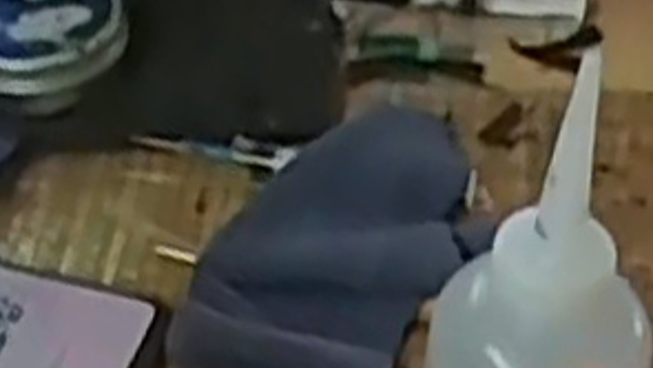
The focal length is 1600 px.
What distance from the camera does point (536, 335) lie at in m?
0.398

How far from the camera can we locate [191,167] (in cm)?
58.4

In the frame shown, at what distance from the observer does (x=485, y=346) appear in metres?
0.414

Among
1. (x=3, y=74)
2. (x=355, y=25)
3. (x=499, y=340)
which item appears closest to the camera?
(x=499, y=340)

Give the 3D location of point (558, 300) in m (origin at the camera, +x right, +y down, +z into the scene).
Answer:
(0.057, 0.028, 0.395)

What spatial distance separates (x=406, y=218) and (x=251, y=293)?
0.065 metres

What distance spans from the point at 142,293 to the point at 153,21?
12.3 centimetres

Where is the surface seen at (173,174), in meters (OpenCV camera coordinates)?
(-0.056, -0.004, 0.585)

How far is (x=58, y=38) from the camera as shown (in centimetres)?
58.7

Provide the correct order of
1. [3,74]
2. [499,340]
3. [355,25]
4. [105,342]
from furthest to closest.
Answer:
[355,25], [3,74], [105,342], [499,340]

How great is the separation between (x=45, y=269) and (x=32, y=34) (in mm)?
95

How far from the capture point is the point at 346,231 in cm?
54.6

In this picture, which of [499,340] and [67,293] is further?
[67,293]

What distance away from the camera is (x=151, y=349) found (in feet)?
1.697

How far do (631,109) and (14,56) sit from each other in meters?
0.234

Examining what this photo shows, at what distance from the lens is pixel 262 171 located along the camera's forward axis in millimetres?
585

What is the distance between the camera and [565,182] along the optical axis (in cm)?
38.0

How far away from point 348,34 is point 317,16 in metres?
0.020

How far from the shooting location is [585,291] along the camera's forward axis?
0.396 meters

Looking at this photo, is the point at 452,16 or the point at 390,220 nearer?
the point at 390,220

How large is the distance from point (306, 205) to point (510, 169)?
8.7cm

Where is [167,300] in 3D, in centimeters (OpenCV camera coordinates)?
(-5.4, 3.9, 54.0)
